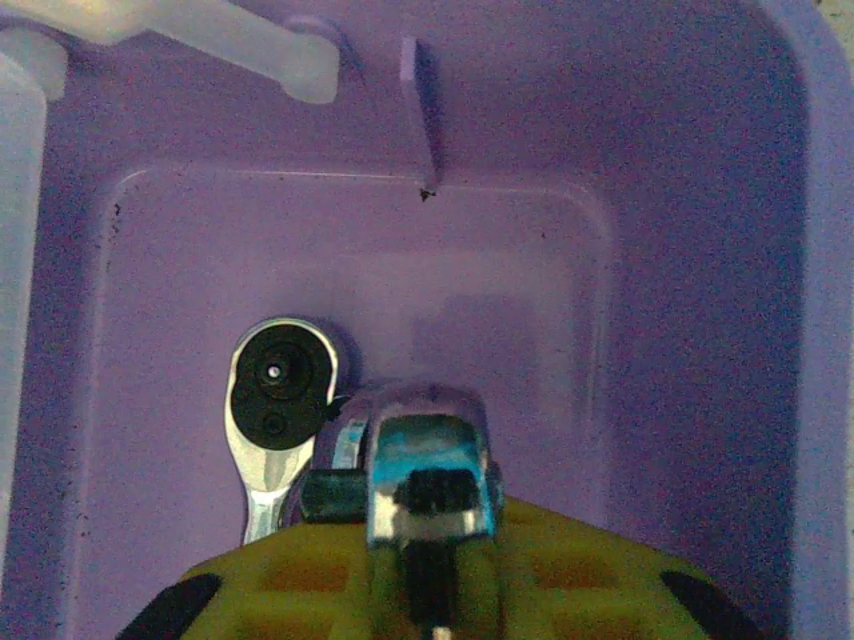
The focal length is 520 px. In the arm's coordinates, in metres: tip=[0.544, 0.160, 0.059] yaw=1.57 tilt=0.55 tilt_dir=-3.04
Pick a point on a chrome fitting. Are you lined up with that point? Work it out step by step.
Chrome fitting: at (420, 455)
Where the gripper would land: (436, 519)
Error right in the picture ~ 0.000 m
Error up in the picture ~ 0.016 m
Picture right, in the arm's axes = (cos(yaw), sin(yaw)) = (cos(1.57), sin(1.57)) = (0.001, 1.000)
Picture up, in the arm's axes = (-sin(yaw), cos(yaw)) = (-1.000, 0.001)
Move = error right * picture right + error up * picture up = 0.000 * (0.001, 1.000) + 0.016 * (-1.000, 0.001) = (-0.016, 0.000) m
Goal = tip + move = (0.544, 0.160) + (-0.016, 0.000) = (0.528, 0.160) m
Distance to move = sqrt((-0.016)**2 + 0.000**2) = 0.016 m
Lined up (within 0.02 m)? 0.016 < 0.02, so yes
